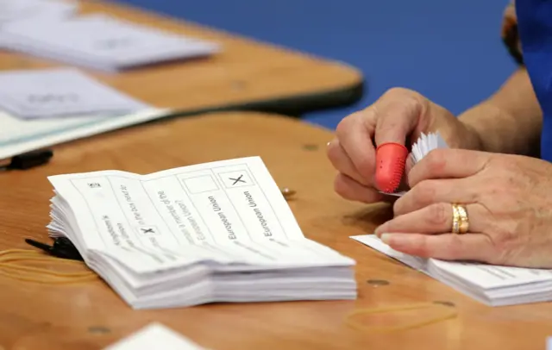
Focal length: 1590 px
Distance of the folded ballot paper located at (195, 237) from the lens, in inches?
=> 40 in.
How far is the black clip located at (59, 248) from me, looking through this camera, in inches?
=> 41 in.
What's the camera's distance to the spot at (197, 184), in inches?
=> 43 in.
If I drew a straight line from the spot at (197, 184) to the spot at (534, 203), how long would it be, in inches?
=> 9 in.
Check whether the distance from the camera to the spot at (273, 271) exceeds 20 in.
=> Yes.
